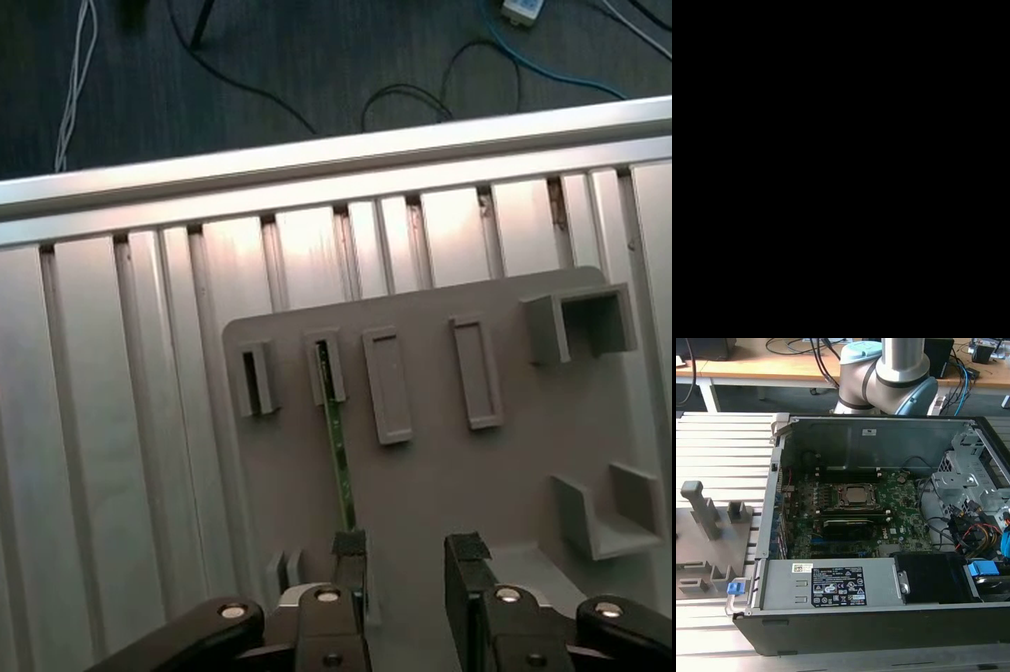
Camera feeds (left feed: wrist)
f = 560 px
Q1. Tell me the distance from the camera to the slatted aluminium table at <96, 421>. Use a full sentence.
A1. Relative to the camera, the slatted aluminium table at <96, 421> sits at a depth of 302 millimetres.

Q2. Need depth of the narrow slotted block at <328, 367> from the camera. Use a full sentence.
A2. Measured from the camera, the narrow slotted block at <328, 367> is 273 millimetres away.

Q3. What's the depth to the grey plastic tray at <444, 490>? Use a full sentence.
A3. The estimated depth of the grey plastic tray at <444, 490> from the camera is 288 millimetres.

